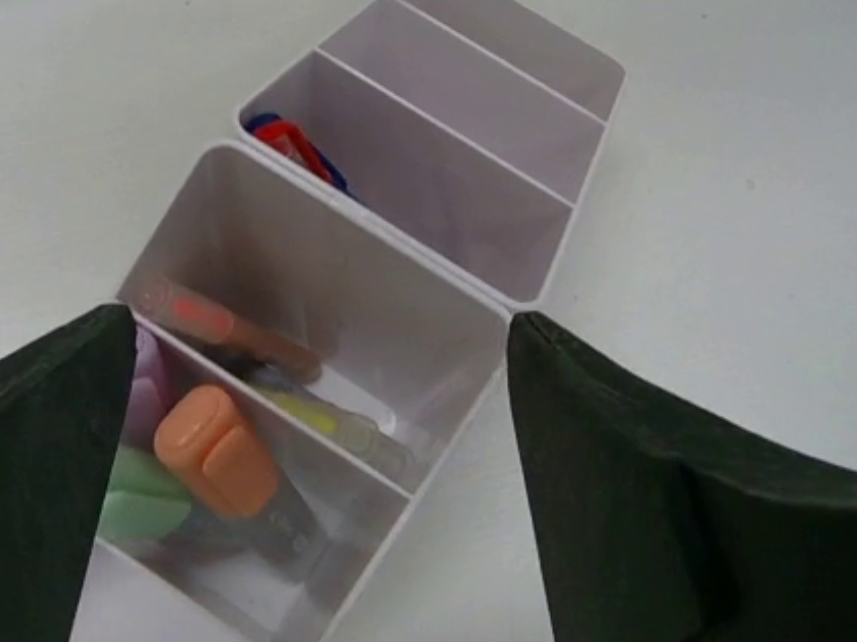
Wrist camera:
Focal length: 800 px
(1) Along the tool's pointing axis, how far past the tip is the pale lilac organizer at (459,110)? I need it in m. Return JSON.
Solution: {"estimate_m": 0.14}
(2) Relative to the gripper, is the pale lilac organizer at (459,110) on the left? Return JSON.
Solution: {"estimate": false}
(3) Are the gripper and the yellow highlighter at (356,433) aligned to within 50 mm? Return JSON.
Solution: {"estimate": false}
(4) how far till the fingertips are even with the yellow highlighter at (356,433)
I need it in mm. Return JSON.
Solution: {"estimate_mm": 11}
